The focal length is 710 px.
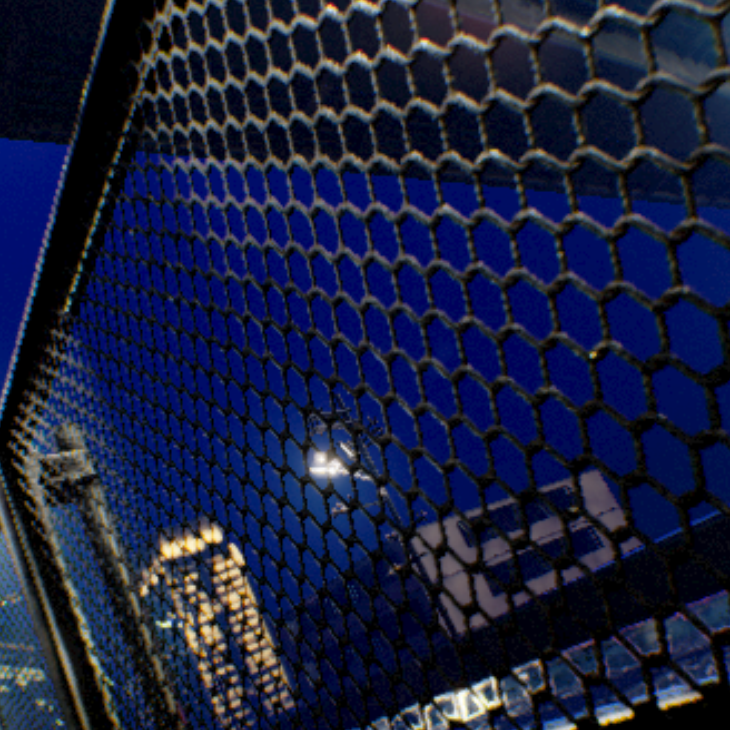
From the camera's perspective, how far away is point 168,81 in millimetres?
15489

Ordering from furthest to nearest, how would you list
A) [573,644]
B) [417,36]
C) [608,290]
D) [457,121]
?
[457,121] > [573,644] > [417,36] > [608,290]

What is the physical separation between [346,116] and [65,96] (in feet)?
53.7

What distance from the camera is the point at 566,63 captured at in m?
18.9

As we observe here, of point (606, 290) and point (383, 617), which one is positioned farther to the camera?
point (383, 617)

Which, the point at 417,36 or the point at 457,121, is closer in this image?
the point at 417,36

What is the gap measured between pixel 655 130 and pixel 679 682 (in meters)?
19.9

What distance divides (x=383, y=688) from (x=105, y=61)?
25.1 metres

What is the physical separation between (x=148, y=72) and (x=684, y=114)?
26.0 metres

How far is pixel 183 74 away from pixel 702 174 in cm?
2508

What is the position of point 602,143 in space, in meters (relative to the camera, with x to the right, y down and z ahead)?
(8.21, -7.46, 26.68)

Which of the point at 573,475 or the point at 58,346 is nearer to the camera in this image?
the point at 573,475

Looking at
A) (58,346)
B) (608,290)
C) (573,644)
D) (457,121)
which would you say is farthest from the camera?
(457,121)

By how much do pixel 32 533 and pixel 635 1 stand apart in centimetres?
2220

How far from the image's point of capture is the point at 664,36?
2218cm

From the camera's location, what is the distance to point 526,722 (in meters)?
9.97

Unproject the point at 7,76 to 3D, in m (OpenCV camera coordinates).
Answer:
(-6.68, -5.21, 13.77)

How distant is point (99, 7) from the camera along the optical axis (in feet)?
39.5

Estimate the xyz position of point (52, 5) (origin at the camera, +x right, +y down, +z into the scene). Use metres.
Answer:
(-4.88, -5.42, 11.65)

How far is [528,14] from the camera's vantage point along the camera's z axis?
720 inches

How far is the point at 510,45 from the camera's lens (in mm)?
17431

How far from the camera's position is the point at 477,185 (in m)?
0.66

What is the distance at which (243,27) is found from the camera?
44.7ft
